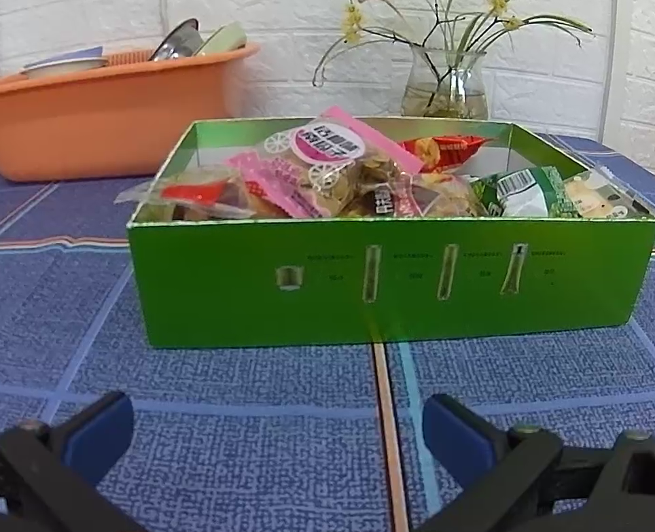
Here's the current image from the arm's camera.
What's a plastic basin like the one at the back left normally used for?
washing or holding household items

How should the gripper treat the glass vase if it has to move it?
grip gently, keep it upright

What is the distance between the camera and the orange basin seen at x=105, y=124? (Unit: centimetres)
42.7

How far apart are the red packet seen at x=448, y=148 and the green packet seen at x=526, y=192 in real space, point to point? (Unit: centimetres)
11.2

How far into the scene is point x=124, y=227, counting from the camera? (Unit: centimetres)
36.6

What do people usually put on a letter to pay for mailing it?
a postage stamp

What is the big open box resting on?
a blue patterned tablecloth

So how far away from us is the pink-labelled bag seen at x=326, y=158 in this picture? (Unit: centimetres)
26.5

